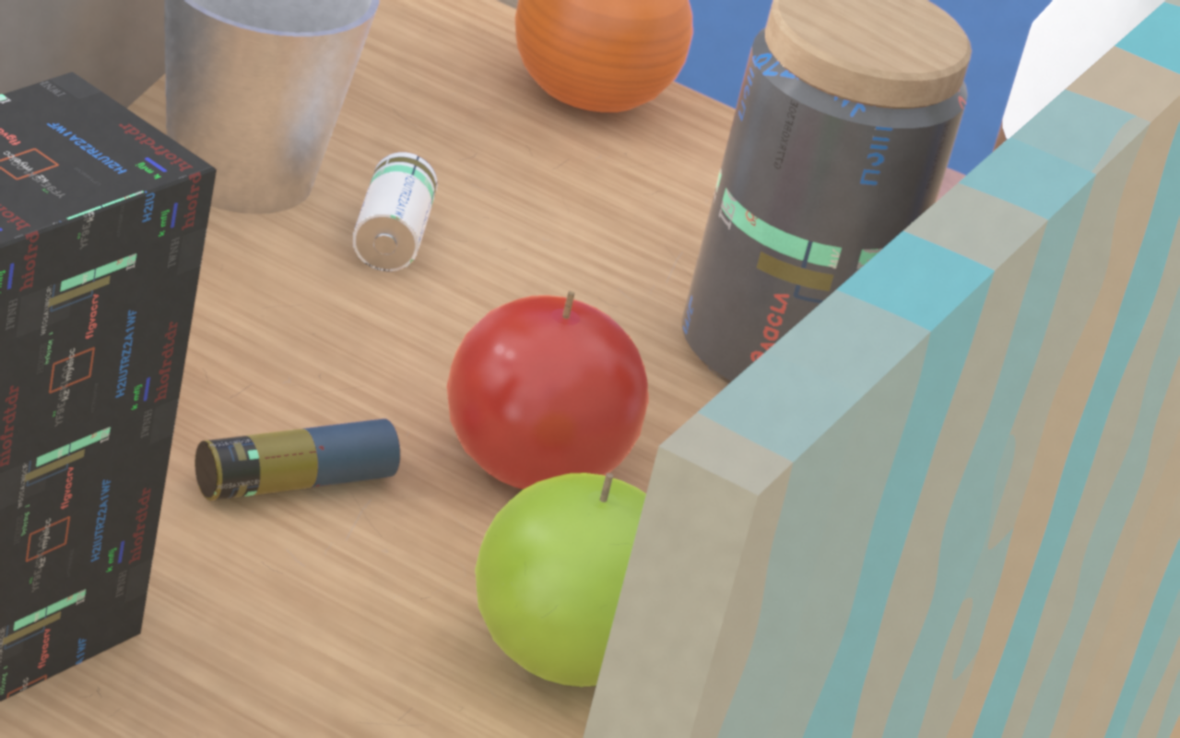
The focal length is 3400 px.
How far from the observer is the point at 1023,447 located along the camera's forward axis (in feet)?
2.502

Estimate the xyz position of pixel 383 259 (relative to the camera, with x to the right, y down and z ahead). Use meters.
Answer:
(-0.080, -0.042, 1.319)

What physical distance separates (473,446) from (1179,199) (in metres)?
0.444

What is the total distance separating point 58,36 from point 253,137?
0.276ft

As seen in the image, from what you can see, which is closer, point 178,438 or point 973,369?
point 973,369

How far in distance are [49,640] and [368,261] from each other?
0.961 ft

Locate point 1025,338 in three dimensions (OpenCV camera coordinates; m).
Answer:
(0.092, -0.007, 0.716)

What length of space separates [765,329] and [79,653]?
0.317 metres

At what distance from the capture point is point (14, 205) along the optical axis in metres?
0.972

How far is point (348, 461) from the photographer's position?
118.8cm

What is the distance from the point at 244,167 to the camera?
1.322 metres

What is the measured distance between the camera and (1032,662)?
88.9cm

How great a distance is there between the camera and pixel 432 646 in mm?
1135

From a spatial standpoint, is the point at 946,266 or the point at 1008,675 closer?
the point at 946,266

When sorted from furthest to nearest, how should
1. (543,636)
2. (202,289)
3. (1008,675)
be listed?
(202,289), (543,636), (1008,675)

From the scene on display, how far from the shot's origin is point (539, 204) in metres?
1.389

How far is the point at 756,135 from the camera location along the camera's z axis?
1.252 m
